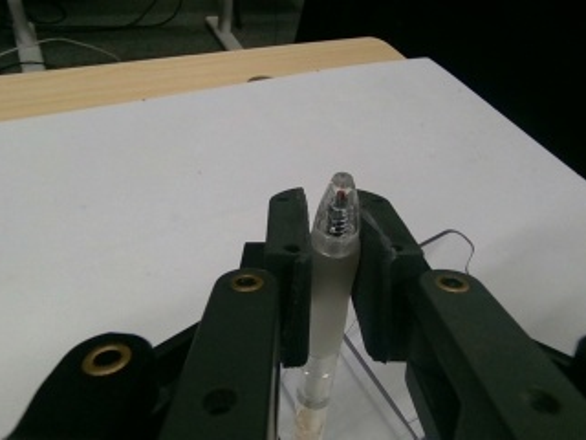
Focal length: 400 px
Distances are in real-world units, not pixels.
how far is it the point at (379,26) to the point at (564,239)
97.3 centimetres.

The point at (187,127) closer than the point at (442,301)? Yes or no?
No.

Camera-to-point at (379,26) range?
114.7 centimetres.

